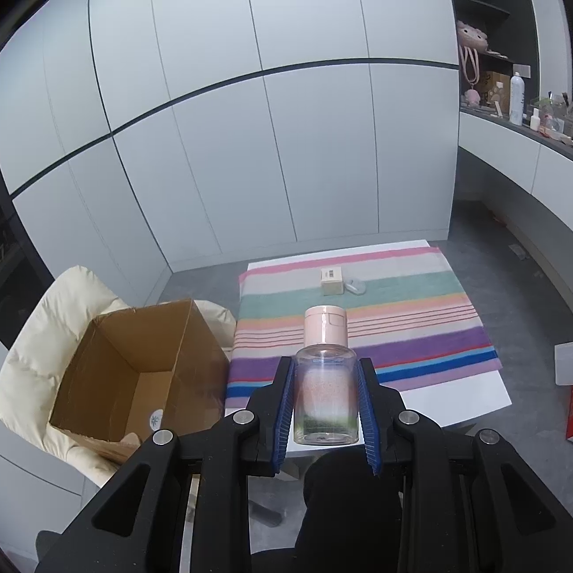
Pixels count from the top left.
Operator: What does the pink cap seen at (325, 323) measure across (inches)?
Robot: 0.7 inches.
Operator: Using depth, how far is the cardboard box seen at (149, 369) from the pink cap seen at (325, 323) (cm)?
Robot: 66.7 centimeters.
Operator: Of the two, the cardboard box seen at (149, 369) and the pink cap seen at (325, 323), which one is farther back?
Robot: The cardboard box.
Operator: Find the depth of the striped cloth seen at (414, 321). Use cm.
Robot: 57.5 centimeters.
